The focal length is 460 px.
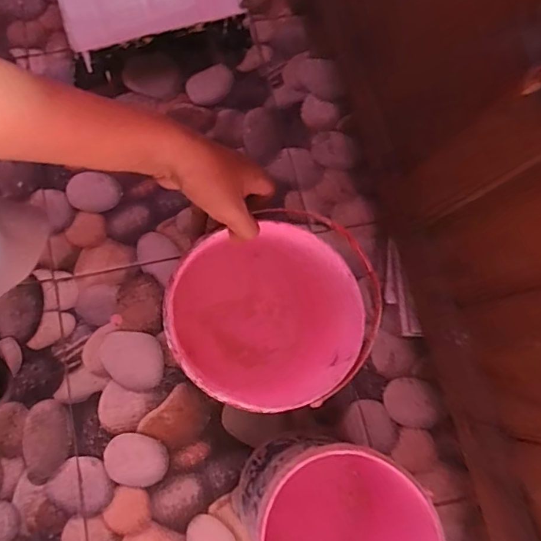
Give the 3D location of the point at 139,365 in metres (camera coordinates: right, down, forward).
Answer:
(-0.191, 0.135, 0.644)

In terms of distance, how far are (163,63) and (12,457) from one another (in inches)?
25.26

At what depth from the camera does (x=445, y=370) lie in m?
0.618

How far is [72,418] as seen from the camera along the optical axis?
61.3cm

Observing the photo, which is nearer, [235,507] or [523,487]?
[523,487]

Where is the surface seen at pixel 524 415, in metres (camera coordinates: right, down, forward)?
(0.238, 0.140, 0.515)

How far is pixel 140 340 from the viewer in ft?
2.136

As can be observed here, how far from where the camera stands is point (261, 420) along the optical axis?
26.06 inches

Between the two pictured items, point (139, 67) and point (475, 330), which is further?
point (139, 67)

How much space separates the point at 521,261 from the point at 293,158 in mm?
380

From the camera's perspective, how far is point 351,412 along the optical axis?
0.684 m

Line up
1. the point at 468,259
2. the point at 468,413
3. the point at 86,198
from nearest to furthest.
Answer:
the point at 468,259, the point at 468,413, the point at 86,198

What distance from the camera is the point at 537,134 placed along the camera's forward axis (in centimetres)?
40.9

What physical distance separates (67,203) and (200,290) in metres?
0.272

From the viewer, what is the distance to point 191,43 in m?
0.717

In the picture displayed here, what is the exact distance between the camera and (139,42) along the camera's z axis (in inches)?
26.71

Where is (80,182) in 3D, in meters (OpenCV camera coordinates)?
(-0.303, -0.139, 0.683)

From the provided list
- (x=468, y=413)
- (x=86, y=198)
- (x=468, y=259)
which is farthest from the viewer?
(x=86, y=198)

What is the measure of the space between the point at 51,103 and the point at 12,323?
0.444 metres

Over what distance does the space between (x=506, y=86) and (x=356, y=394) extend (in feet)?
1.405

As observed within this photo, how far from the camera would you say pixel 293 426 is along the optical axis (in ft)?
2.192

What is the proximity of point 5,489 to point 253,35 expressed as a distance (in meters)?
0.793

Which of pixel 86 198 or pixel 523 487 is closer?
pixel 523 487
